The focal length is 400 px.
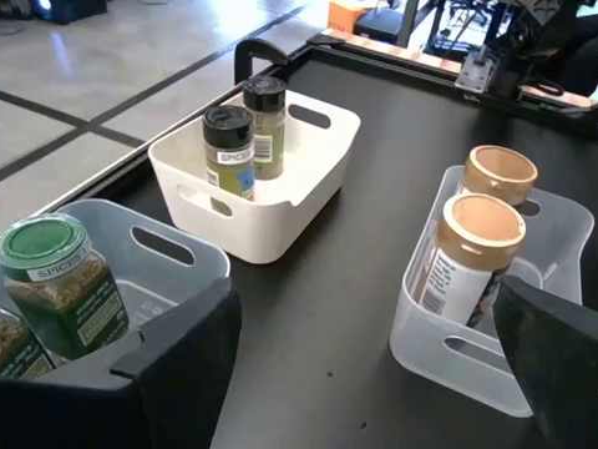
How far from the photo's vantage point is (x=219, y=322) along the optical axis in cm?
8.8

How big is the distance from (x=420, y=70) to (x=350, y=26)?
9.363 ft

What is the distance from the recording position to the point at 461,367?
0.28 m

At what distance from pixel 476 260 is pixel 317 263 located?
0.17 metres

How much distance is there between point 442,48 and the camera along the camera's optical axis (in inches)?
112.12

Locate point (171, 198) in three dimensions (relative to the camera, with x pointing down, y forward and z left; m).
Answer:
(-0.024, 0.384, 0.118)

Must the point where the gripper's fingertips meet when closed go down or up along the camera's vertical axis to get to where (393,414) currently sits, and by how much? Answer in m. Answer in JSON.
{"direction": "down", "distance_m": 0.121}

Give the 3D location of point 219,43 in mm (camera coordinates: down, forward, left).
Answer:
(-1431, 3234, 619)

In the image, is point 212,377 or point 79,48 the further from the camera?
point 79,48

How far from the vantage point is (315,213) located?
1.469 feet

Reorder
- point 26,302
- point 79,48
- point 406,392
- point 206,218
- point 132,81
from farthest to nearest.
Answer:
point 79,48
point 132,81
point 206,218
point 406,392
point 26,302

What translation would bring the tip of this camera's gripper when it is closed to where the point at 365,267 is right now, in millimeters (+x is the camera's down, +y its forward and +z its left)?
(23, 291, -48)

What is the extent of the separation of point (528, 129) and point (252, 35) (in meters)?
3.17

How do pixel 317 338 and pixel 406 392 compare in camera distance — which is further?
pixel 317 338

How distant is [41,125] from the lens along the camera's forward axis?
86.58 inches

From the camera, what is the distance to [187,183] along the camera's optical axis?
357 mm

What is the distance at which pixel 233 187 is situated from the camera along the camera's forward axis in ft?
1.30

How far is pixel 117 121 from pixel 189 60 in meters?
0.94

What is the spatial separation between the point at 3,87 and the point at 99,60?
2.033 ft

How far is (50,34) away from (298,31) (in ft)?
6.22

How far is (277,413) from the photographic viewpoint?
29.1 centimetres

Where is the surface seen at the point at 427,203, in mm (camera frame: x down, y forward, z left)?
(-25, 482, -158)

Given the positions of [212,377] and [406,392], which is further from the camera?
[406,392]

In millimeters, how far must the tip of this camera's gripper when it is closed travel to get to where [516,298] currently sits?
37

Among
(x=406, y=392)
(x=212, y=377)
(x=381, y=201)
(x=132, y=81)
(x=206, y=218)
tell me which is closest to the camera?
(x=212, y=377)

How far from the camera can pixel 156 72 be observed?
9.067 feet

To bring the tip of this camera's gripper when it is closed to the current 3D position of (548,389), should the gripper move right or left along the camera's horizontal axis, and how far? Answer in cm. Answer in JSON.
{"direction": "right", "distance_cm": 3.3}
